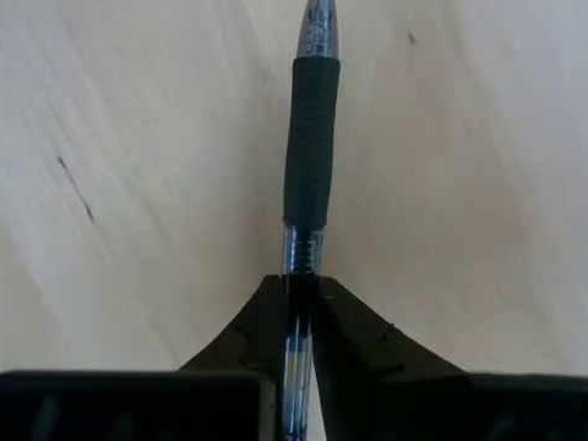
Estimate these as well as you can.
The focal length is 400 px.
(1) Please tell me the depth of the black rubber grip as seen from the camera. Give it in meters. Just the number.
Solution: 0.090
(2) Not the length, the width: how wide is the black rubber grip? Give it in meters. Just the number.
Solution: 0.010
(3) Can u tell how long the black rubber grip is
Give it in meters. Just the number.
Solution: 0.039
